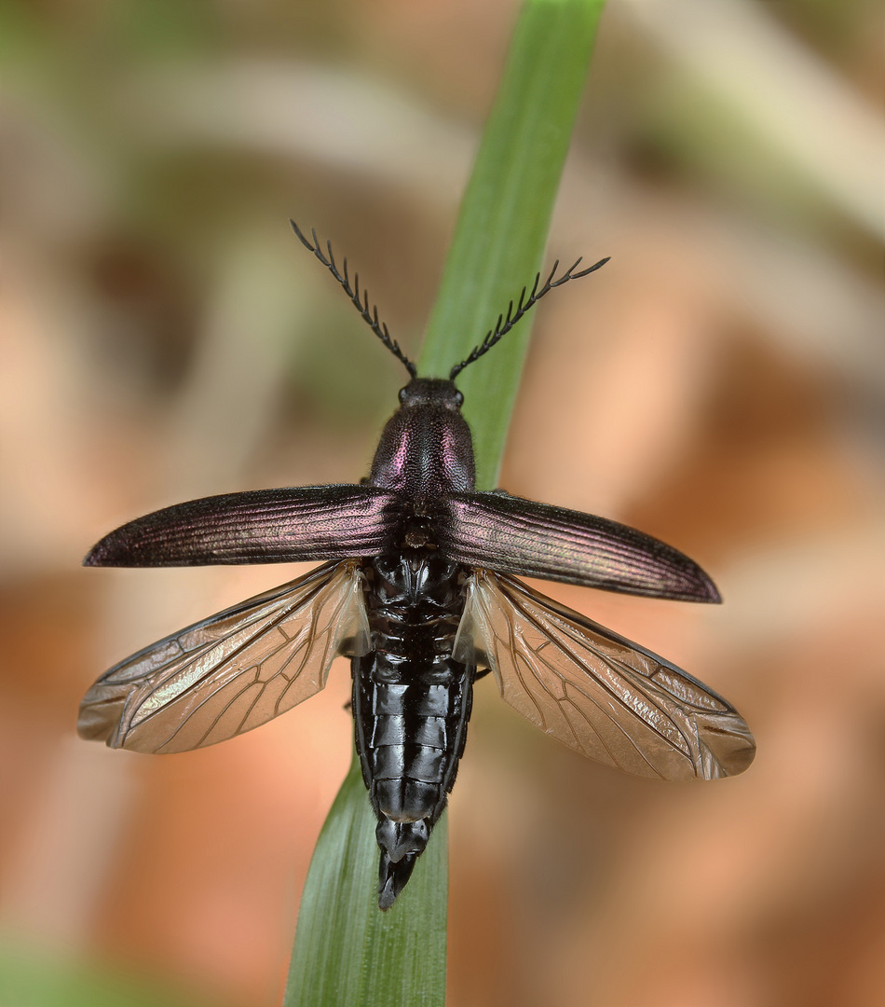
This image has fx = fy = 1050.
### Compute the depth of the beetle at column 415, row 619 in camera coordinates. I need it in cm.
About 3.9 cm.

### Quick one: depth of pixel column 217, row 700? I need it in cm.
About 3.7 cm.

### How far is pixel column 622, row 702 from me, looking through this camera? I need it in cm.
About 3.6 cm.

### How much distance lies between pixel column 622, row 702 and the beetle at column 415, row 619, point to point? I need it in cm.
About 0.8 cm.

